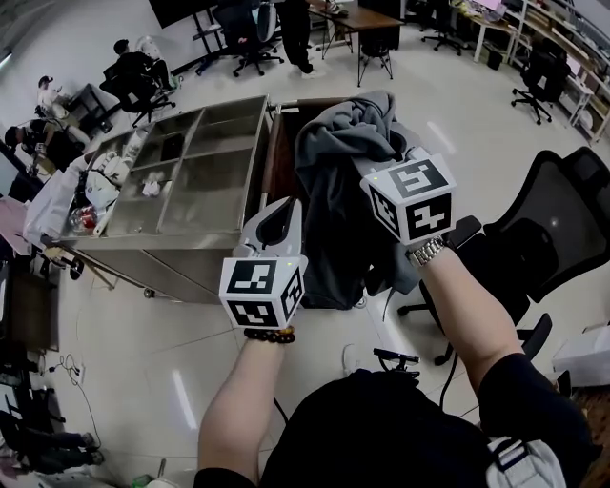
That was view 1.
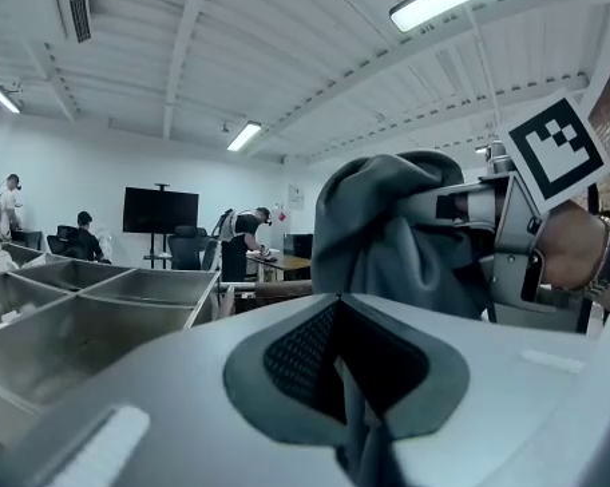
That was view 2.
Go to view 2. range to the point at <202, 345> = 6.8 cm
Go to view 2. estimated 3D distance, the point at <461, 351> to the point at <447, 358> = 0.6 cm
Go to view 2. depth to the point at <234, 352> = 6.5 cm
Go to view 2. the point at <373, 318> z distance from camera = 8.2 cm
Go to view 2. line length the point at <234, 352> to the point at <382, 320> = 5.6 cm
